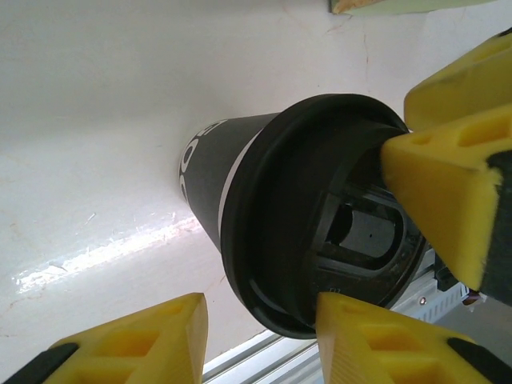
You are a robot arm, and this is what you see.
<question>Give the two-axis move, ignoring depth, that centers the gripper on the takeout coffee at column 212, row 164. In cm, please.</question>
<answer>To center the takeout coffee at column 212, row 164 on the tool axis, the gripper moves 2.0 centimeters to the left and 2.7 centimeters up.</answer>
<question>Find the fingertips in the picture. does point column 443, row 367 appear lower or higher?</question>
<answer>In the picture, point column 443, row 367 appears lower than the fingertips.</answer>
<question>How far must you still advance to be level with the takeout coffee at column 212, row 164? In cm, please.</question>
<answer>Looking down the gripper's axis, the fingertips are behind the takeout coffee at column 212, row 164 by 5.0 centimeters.</answer>
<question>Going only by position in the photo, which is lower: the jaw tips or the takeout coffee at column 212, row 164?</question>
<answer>The jaw tips are lower in the photo.</answer>
